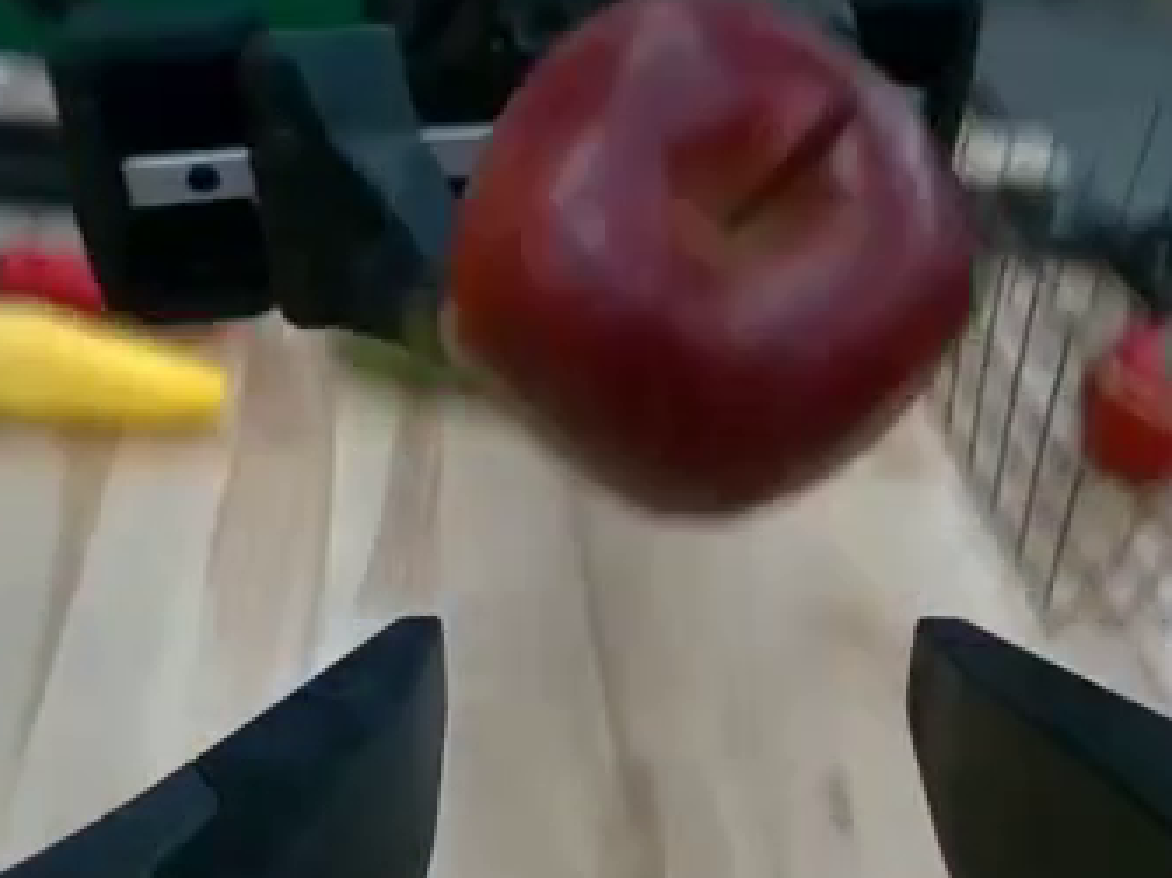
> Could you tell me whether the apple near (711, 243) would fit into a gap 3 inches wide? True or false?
true
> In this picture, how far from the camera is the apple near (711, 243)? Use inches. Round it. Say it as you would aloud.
five inches
